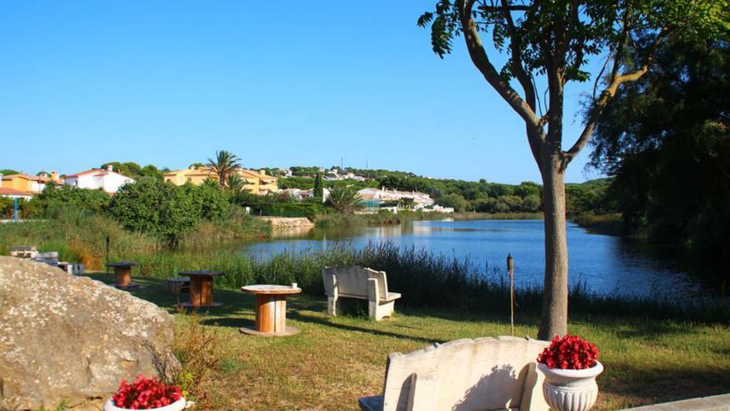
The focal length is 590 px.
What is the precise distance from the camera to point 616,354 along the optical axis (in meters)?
7.16

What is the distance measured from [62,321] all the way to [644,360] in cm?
613

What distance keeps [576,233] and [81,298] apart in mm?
51170

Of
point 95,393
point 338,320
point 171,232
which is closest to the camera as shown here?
point 95,393

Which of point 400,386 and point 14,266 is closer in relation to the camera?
point 400,386

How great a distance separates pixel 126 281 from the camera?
41.7 ft

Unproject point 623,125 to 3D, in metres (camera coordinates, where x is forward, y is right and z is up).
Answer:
(13.36, 5.89, 1.81)

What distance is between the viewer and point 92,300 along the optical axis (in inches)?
188

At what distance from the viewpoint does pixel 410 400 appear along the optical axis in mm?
3314

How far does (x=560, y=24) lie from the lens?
7.55 meters

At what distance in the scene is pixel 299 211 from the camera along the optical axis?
71.0 m

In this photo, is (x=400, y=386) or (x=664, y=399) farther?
(x=664, y=399)

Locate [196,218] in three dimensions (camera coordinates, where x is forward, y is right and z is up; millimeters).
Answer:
(39562, -11387, -895)

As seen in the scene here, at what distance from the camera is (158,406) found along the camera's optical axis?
3.00 metres

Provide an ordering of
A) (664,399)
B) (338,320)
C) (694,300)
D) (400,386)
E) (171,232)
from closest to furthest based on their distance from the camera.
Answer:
(400,386), (664,399), (338,320), (694,300), (171,232)

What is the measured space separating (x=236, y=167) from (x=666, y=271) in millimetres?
63778

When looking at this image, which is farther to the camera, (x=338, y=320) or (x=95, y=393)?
(x=338, y=320)

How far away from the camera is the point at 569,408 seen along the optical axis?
364 cm

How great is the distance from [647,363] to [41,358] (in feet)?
20.2

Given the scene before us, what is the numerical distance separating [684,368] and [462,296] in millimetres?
5695

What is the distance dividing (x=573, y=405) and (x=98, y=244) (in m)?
21.9

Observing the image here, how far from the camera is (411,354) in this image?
333cm

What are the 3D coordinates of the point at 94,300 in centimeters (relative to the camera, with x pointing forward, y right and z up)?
(479, -221, -77)
